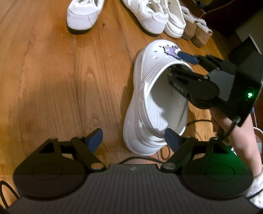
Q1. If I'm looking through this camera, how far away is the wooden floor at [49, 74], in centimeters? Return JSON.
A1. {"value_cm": 20.4}

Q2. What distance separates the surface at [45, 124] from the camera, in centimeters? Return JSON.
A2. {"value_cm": 17.9}

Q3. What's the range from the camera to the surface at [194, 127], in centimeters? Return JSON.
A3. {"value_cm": 30.7}

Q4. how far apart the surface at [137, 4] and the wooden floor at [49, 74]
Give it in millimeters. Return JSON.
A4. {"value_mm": 319}

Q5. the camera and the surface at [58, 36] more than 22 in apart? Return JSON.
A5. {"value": false}

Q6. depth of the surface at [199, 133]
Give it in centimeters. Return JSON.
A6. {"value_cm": 30.9}

